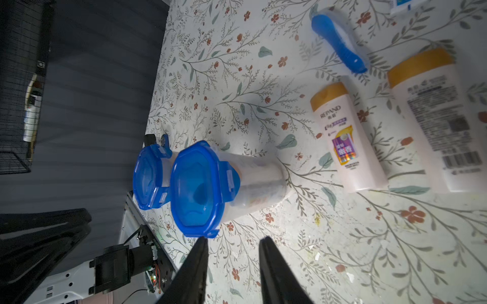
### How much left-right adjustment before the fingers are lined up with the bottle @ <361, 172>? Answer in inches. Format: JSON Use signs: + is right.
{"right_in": 5.2}

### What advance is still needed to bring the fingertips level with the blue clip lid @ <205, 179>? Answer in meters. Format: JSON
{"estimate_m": 0.067}

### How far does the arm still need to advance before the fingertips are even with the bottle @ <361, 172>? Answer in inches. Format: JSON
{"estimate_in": 3.6}

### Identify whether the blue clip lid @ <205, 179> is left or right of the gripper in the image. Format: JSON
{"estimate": "left"}

